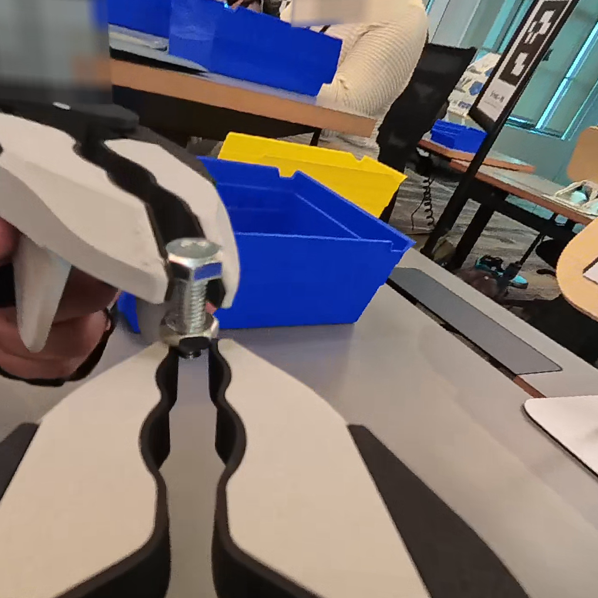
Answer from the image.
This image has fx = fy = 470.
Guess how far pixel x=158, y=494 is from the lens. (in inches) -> Around 2.8 inches.
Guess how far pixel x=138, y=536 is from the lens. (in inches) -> Around 2.5 inches.
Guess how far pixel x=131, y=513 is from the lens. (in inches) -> Around 2.6 inches.
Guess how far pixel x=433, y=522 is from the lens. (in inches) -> Around 3.0 inches.
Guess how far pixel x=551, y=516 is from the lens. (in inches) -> Around 14.8 inches.
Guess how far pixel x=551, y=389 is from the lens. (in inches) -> Around 22.7 inches.
